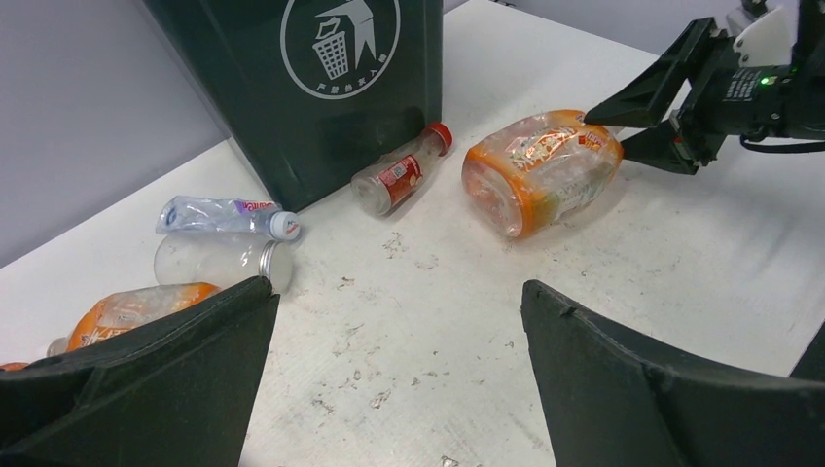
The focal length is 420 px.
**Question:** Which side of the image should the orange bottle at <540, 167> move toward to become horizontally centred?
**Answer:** Left

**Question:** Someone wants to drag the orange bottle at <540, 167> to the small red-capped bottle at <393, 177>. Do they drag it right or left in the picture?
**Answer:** Left

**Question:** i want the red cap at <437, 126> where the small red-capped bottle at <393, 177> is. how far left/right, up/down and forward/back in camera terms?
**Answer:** Left by 5.3 centimeters, down by 7.5 centimeters and back by 6.7 centimeters

